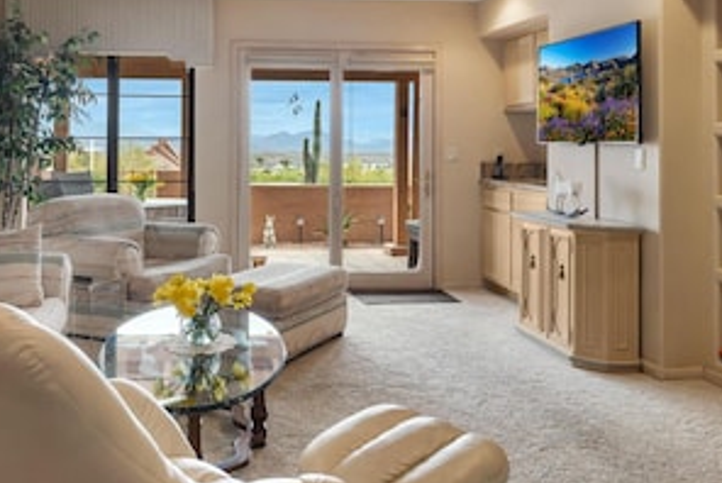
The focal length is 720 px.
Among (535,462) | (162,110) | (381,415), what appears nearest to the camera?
(381,415)

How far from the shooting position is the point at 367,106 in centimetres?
632

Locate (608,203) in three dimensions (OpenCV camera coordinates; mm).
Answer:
(1458, -254, 4572)

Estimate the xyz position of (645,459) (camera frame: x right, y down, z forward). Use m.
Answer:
(1.10, 0.84, 3.16)

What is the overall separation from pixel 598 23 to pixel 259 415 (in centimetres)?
315

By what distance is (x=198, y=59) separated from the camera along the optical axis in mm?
5733

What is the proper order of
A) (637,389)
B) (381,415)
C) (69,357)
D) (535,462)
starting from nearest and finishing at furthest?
(69,357)
(381,415)
(535,462)
(637,389)

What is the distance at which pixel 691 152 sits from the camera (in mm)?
4023

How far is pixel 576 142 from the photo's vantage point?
4.73m

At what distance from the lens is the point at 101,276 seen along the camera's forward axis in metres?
4.23

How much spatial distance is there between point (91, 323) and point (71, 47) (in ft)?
7.60

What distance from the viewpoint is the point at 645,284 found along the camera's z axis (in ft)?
13.9

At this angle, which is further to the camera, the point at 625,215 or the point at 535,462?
the point at 625,215

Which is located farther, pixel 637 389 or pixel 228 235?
pixel 228 235

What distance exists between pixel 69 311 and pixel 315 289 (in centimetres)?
140

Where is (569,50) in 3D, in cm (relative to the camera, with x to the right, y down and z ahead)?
(132, -124, 472)

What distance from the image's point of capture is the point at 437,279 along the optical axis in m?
6.48

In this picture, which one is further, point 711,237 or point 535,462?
point 711,237

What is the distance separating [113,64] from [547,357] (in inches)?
159

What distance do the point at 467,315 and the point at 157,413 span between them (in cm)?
377

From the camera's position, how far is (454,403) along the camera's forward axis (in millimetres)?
3647

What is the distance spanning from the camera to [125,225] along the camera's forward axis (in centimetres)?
483

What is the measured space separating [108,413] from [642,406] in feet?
10.5
